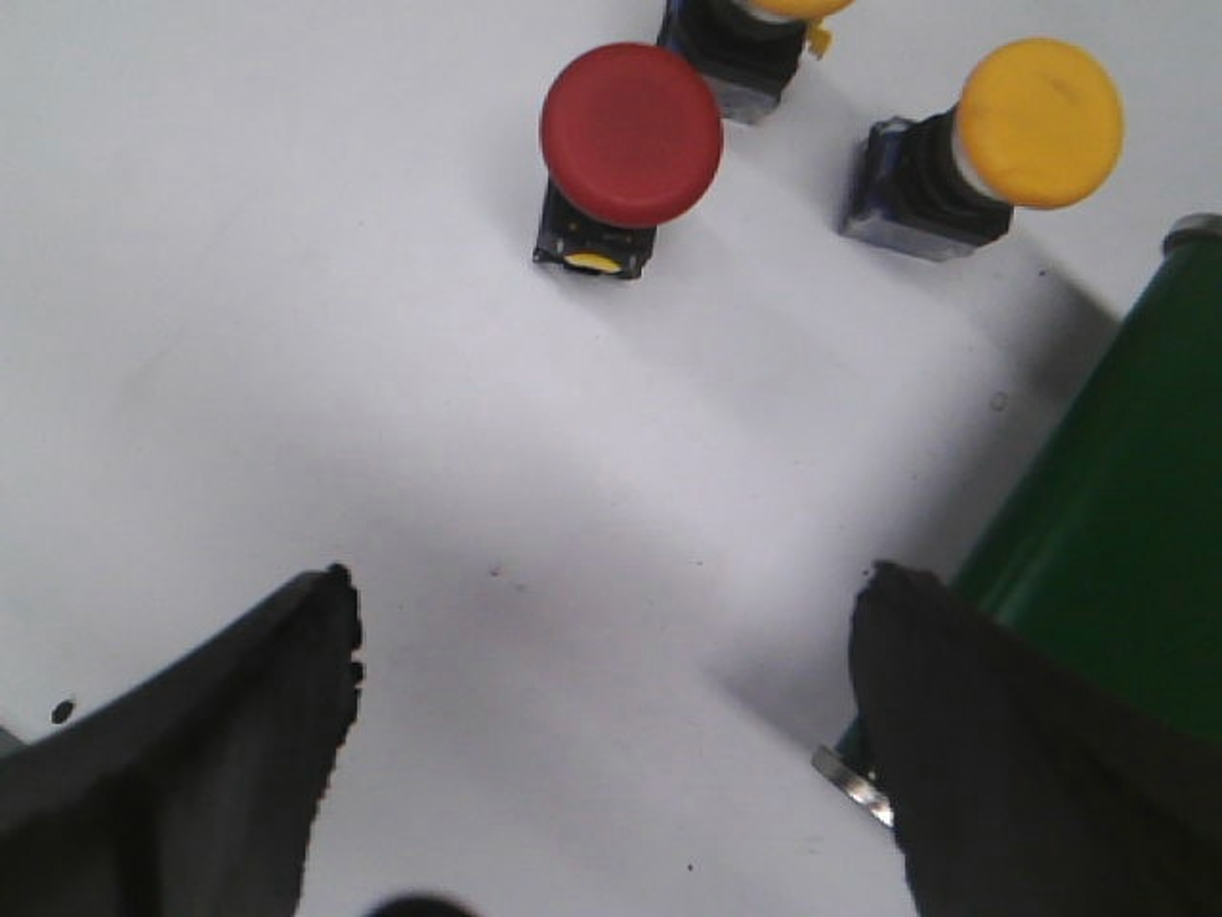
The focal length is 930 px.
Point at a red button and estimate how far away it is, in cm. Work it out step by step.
Position in the image: (631, 125)
Opposite edges: (632, 44), (632, 226)
Apparent size = 226 - 44 = 182 px
Actual size ~ 3.8 cm
Depth = focal length * actual size / apparent size = 930 * 3.8 / 182 = 19.4 cm
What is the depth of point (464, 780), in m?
0.256
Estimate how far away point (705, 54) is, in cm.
24.4
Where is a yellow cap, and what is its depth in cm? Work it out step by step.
Position in the image: (1037, 115)
Opposite edges: (1038, 39), (1038, 207)
Apparent size = 207 - 39 = 168 px
Actual size ~ 3.8 cm
Depth = focal length * actual size / apparent size = 930 * 3.8 / 168 = 21.0 cm
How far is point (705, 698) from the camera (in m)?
0.266
